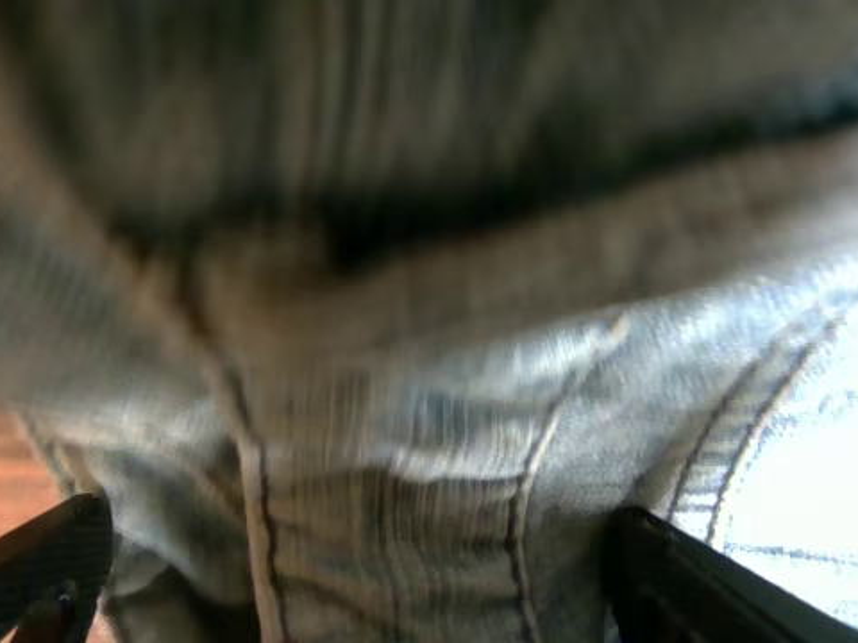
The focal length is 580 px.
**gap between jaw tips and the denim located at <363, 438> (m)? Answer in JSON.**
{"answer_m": 0.017}

